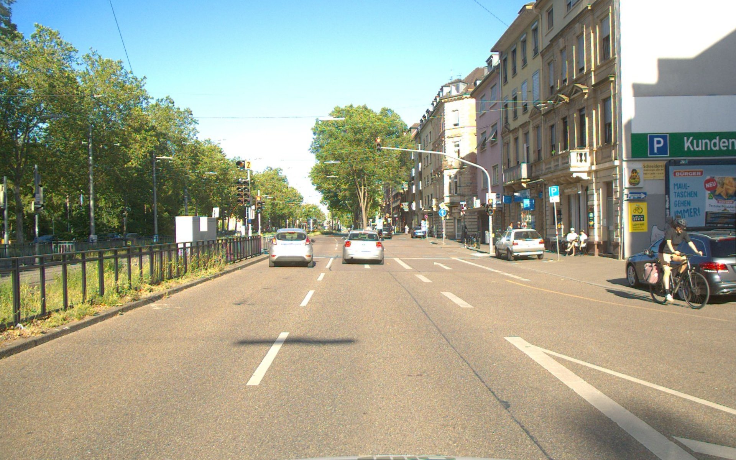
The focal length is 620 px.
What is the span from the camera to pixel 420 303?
12.7 metres

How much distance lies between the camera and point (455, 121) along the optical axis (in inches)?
2808

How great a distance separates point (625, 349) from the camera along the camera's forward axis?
320 inches

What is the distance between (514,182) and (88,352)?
36.4 meters

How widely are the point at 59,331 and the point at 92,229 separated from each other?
50031 mm

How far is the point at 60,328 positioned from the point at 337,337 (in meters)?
3.91

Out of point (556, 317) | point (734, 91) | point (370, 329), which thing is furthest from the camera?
point (734, 91)

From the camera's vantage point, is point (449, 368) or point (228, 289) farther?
point (228, 289)

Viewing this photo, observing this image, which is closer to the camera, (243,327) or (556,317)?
(243,327)

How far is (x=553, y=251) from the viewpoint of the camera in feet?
112

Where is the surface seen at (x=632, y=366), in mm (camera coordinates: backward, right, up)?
(-7076, 2958, -1531)

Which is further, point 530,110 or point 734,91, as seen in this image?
point 530,110

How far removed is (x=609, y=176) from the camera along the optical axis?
92.4ft

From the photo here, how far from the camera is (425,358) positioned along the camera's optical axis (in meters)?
7.39

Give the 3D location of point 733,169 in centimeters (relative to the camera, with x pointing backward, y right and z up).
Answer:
(-2691, 1564, 235)

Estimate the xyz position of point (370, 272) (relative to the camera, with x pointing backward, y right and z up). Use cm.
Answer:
(-2083, -11, -149)

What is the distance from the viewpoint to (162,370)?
6617mm

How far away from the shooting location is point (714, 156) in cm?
2687

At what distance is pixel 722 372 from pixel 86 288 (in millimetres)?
9438

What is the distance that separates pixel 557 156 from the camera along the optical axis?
105 feet

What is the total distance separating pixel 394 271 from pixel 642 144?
12803 mm

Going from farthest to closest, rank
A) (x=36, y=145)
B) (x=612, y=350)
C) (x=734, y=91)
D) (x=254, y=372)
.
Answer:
(x=36, y=145), (x=734, y=91), (x=612, y=350), (x=254, y=372)

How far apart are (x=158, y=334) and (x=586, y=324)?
673cm
